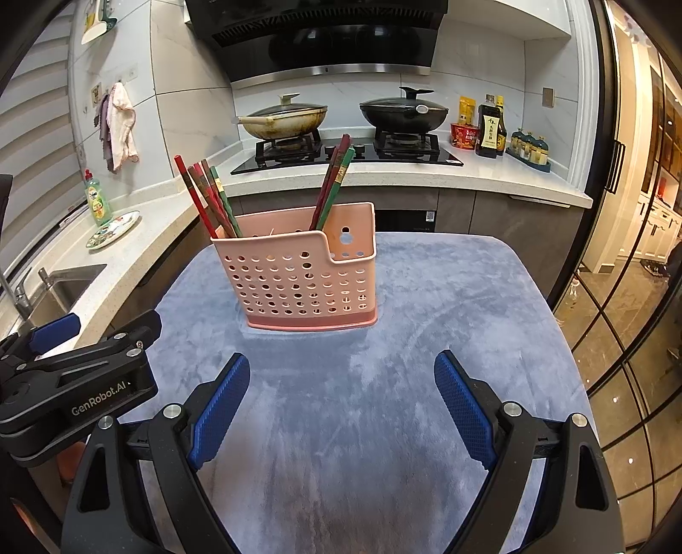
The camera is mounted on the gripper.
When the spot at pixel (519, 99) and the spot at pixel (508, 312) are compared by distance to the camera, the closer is the spot at pixel (508, 312).
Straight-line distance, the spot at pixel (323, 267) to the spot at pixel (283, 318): 10 cm.
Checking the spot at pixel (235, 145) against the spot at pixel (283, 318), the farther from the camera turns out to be the spot at pixel (235, 145).
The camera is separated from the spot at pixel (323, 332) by 34 cm.
